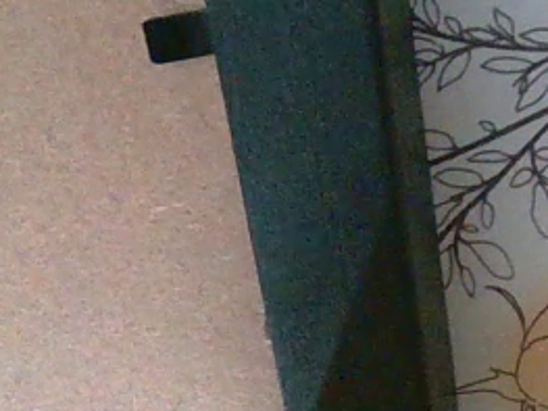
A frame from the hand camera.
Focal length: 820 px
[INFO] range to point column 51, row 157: 10.0 centimetres
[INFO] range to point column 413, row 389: 7.9 centimetres
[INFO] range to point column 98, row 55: 9.4 centimetres
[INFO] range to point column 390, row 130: 7.3 centimetres
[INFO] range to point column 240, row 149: 7.9 centimetres
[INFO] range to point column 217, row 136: 9.2 centimetres
